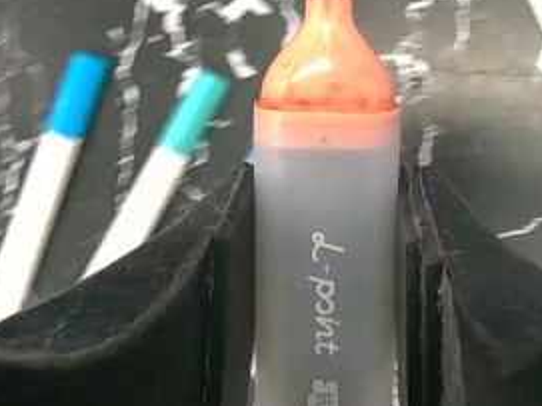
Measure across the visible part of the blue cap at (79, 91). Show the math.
Actual size ≈ 3.0 cm
Edges: (65, 134), (93, 55)
Apparent size = sqrt((93 - 65)^2 + (134 - 55)^2) = 84 px
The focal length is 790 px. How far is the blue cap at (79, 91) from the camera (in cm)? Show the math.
Depth = focal length * actual size / apparent size = 790 * 3.0 / 84 = 28.2 cm
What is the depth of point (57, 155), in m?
0.278
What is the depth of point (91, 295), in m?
0.083
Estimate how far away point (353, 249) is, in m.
0.129
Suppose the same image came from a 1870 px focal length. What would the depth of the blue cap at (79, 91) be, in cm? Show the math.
Depth = focal length * actual size / apparent size = 1870 * 3.0 / 84 = 66.8 cm
